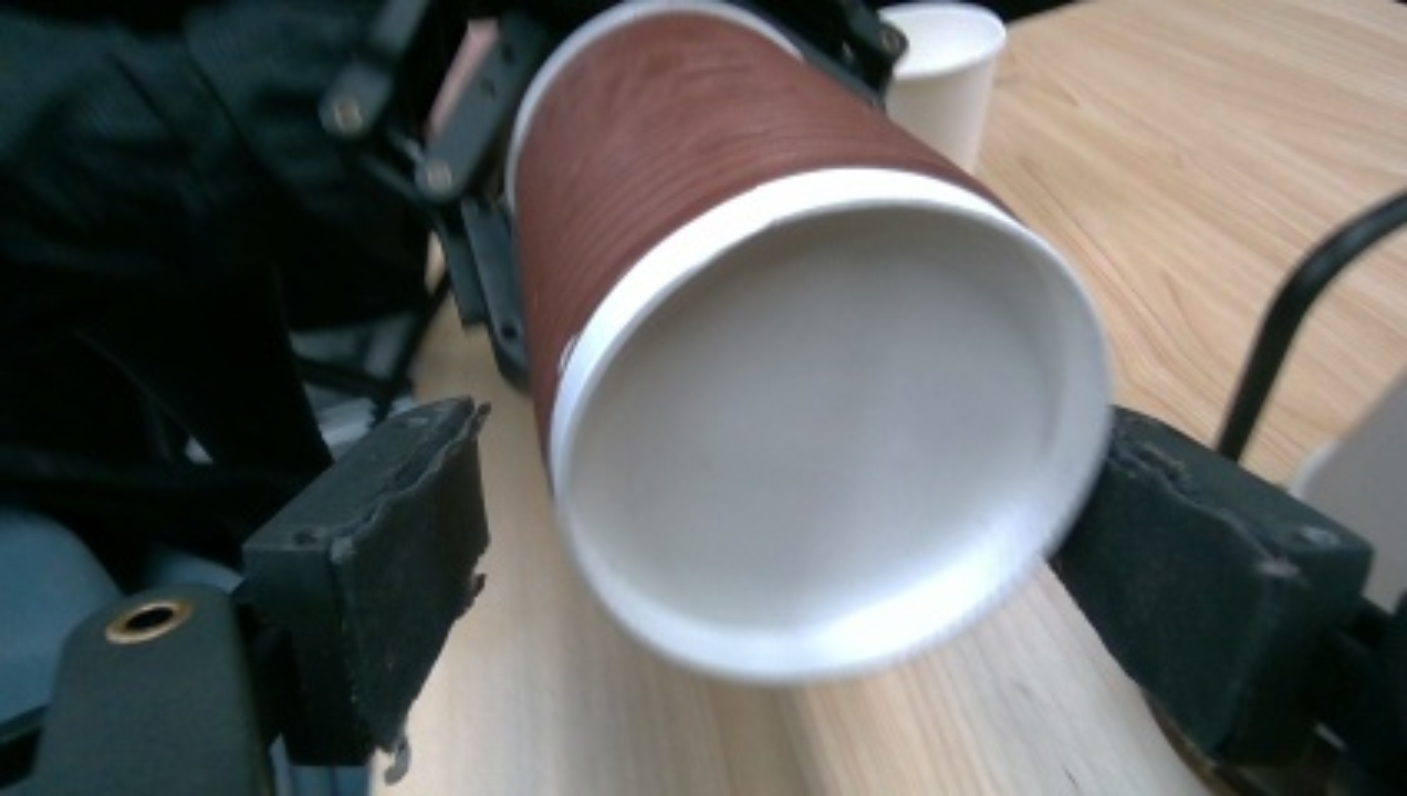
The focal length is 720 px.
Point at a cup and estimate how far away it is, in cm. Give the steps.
Position in the image: (817, 343)
Edges: (591, 585), (919, 143)
Size in the image = √((919 − 591)² + (585 − 143)²) = 550 px
True size ≈ 5.6 cm
Distance from the camera = focal length × true size / size in the image = 720 × 5.6 / 550 = 7.3 cm
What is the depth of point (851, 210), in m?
0.063
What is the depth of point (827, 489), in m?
0.080
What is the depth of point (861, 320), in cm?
7.1
